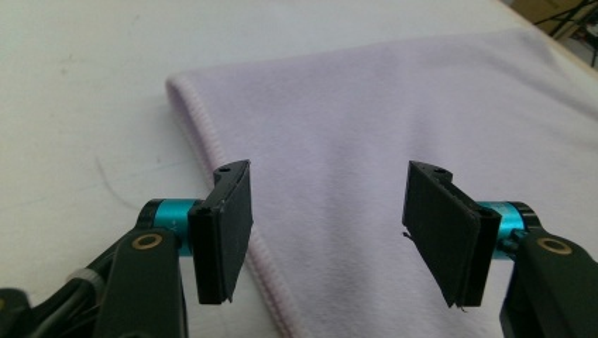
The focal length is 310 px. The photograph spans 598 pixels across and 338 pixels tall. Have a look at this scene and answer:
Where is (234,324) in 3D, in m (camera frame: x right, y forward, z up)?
(-0.023, 0.109, -0.056)

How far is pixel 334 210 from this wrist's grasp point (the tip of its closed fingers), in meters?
0.04

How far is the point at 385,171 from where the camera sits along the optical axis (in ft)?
0.56

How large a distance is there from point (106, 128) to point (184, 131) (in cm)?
3.4

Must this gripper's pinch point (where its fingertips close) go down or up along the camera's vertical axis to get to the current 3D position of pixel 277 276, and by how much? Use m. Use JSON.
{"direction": "down", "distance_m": 0.036}

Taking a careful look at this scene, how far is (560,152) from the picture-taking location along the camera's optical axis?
0.766ft

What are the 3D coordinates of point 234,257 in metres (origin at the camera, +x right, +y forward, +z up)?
(-0.016, 0.078, -0.022)

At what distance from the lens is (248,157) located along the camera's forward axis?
153 millimetres

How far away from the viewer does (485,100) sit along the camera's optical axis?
0.816 ft

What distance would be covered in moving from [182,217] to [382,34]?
0.25 m

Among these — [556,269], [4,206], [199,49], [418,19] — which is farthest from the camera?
[418,19]

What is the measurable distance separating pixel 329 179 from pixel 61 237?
4.50 inches

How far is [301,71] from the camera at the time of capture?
0.20 metres

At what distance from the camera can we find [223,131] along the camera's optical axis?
0.507 feet

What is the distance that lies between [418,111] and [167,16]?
0.594 feet

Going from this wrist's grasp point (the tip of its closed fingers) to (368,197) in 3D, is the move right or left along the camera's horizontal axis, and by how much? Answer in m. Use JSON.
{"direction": "right", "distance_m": 0.026}

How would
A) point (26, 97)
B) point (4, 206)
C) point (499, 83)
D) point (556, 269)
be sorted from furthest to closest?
point (499, 83)
point (26, 97)
point (4, 206)
point (556, 269)

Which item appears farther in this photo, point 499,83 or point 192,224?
point 499,83

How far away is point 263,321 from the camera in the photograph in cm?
11.2

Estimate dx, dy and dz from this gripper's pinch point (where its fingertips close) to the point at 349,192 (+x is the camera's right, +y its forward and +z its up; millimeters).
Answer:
(16, 43, -5)

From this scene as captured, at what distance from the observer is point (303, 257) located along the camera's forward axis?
13.0 cm

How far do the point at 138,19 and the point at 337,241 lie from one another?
7.17 inches

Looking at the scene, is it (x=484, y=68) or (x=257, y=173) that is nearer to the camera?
(x=257, y=173)

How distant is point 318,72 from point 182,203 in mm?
156

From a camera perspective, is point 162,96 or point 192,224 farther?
point 162,96

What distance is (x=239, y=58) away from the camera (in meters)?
0.20

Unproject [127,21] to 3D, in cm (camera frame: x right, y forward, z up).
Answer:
(-10.6, 18.7, 9.1)
